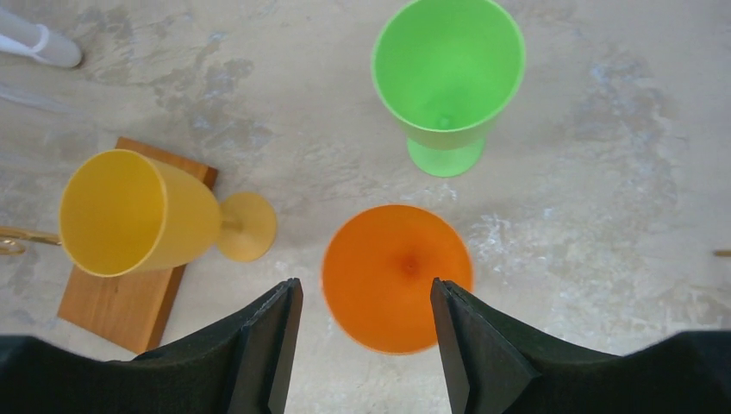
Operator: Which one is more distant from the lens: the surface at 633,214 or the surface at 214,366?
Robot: the surface at 633,214
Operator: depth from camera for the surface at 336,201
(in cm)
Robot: 38.3 cm
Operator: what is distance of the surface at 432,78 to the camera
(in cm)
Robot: 26.8 cm
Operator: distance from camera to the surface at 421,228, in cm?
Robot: 22.5 cm
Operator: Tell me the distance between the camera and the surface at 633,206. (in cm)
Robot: 33.3 cm
